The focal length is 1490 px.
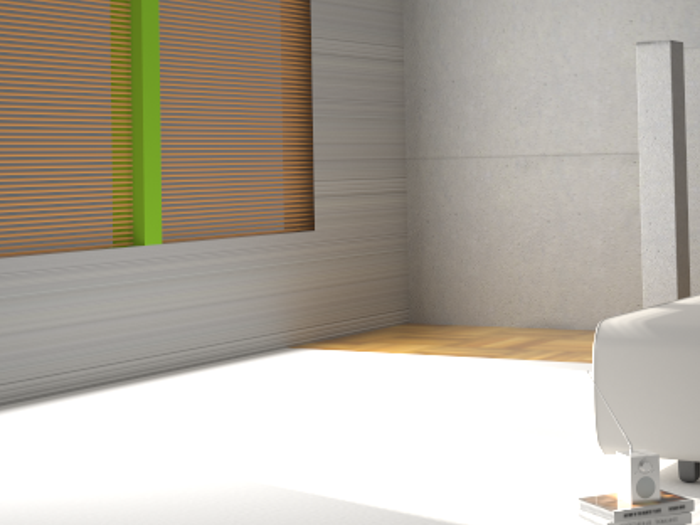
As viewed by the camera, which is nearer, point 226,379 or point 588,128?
point 226,379

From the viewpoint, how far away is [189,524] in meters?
4.56

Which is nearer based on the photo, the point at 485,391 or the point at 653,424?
the point at 653,424

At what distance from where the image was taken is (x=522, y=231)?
372 inches

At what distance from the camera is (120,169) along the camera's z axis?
25.6ft

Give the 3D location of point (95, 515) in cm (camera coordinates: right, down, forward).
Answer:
(-77, 76, 472)

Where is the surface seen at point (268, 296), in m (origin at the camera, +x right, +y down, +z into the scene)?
(-0.46, 0.19, 8.64)

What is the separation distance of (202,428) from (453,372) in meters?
1.77

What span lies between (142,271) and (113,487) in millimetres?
2716

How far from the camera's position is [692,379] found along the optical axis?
4721mm

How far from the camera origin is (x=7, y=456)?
18.8 feet

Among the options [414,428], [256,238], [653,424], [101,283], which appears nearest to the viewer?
[653,424]

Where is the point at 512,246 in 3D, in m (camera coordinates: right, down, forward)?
(1.04, -0.10, 9.50)

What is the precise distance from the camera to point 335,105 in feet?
30.1

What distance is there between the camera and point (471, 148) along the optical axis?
31.5ft

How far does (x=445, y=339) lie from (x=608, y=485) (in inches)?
164

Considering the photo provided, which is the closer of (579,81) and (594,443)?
(594,443)

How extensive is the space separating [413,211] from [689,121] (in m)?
2.17

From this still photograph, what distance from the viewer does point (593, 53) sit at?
9.10 m

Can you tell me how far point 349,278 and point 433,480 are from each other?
4.36 meters

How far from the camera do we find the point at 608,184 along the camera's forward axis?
9107mm

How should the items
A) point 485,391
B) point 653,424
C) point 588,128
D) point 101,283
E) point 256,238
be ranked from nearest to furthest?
1. point 653,424
2. point 485,391
3. point 101,283
4. point 256,238
5. point 588,128

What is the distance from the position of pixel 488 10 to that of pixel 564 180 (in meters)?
1.22
